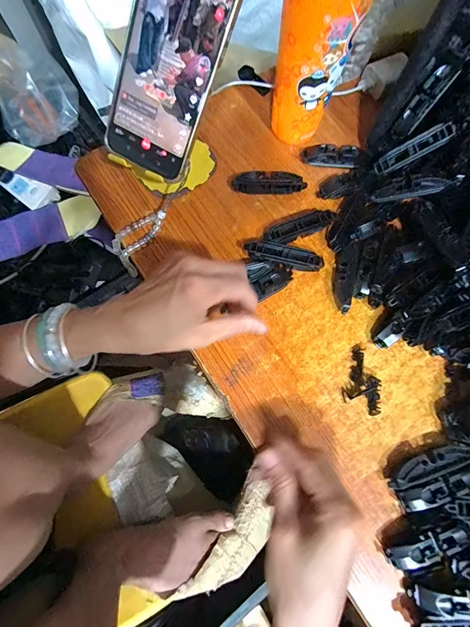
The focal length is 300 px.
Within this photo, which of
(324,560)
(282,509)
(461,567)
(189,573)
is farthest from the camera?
(189,573)

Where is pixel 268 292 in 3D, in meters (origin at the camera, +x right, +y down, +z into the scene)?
(0.034, -0.021, 0.304)

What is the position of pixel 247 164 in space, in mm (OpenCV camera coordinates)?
(16, -180, 365)

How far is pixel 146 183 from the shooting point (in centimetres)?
34.8

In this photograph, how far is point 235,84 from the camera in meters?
0.396

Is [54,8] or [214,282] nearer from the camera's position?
[214,282]

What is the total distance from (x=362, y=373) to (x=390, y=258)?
117 mm

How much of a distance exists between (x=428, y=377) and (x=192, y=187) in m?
0.322

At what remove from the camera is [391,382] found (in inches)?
11.64

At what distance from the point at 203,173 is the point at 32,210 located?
0.563m

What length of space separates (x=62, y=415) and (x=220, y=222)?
37.6cm

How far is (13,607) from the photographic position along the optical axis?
0.288 metres

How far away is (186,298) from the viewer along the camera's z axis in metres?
0.207

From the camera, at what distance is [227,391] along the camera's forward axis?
0.288 m

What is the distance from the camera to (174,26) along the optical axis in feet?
0.806

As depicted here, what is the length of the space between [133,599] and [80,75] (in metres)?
0.877

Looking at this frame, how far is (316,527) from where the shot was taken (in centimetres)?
19.2

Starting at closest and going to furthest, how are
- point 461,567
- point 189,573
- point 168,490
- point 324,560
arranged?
point 324,560 → point 461,567 → point 189,573 → point 168,490

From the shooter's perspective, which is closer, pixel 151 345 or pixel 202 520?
pixel 151 345

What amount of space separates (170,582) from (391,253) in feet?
1.553

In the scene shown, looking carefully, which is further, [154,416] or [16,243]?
[16,243]

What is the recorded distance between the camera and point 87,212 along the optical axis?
2.248ft

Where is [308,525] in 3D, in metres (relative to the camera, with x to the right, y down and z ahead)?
(0.047, 0.137, 0.195)
